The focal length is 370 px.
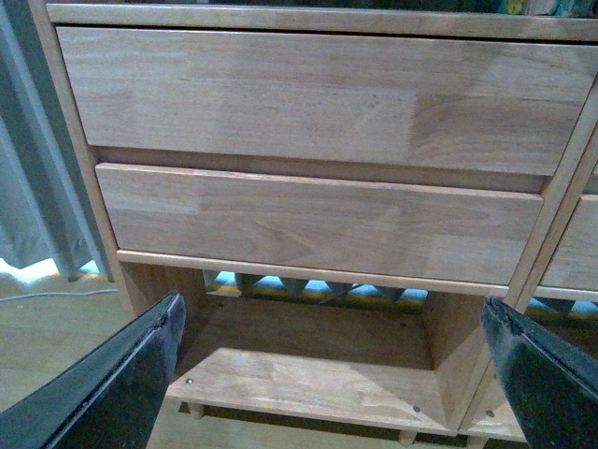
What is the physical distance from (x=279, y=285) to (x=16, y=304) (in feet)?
2.568

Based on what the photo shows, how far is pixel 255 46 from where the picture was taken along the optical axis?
37.0 cm

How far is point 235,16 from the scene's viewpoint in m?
0.361

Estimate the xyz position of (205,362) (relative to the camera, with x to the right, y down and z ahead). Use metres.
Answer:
(-0.203, 0.288, 0.806)

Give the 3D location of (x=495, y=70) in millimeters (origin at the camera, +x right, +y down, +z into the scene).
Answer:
(190, -153, 356)

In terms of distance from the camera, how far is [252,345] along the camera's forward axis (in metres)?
0.850

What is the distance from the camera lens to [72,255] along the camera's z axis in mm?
1169

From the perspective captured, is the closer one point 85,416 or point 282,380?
point 85,416

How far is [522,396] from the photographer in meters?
0.086

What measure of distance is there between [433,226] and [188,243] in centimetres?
32.5

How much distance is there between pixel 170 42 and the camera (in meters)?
0.379

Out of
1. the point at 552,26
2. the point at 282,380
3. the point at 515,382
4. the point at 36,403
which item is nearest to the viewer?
the point at 36,403

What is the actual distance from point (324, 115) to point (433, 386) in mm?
630

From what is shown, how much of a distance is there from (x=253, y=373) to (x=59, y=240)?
2.460 ft

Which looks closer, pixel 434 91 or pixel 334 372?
pixel 434 91

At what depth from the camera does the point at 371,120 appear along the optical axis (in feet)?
1.295

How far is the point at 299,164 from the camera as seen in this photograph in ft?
1.443

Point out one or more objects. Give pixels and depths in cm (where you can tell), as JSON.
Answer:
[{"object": "grey curtain", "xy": [33, 186], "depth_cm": 98.9}, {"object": "wood floor", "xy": [48, 337]}]
